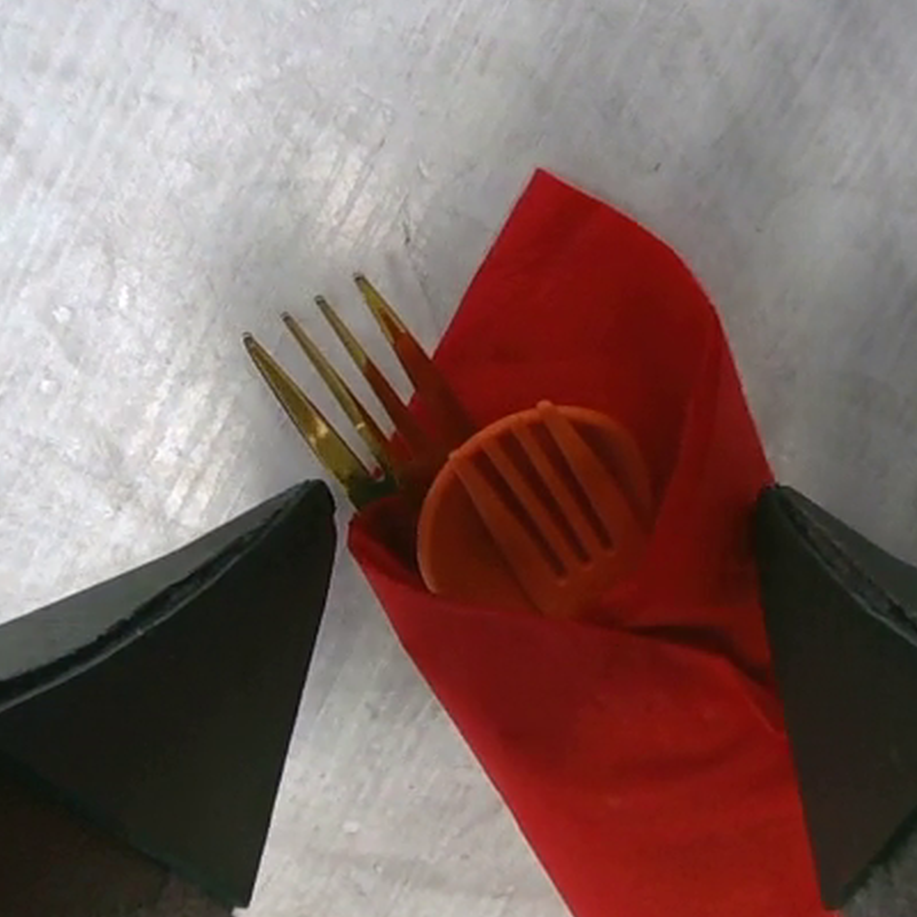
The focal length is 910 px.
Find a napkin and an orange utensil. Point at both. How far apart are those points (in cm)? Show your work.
Napkin: at (624, 732), depth ≈ 14.6 cm
Orange utensil: at (539, 512), depth ≈ 14.0 cm
Gap across the image ≈ 3.9 cm
Depth gap = 14.6 - 14.0 = 0.6 cm
Total distance = sqrt(gap across the image^2 + depth gap^2) = sqrt(3.9^2 + 0.6^2) = 3.9 cm
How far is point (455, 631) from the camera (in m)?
0.140
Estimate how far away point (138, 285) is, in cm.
14.2
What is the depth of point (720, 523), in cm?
14.5
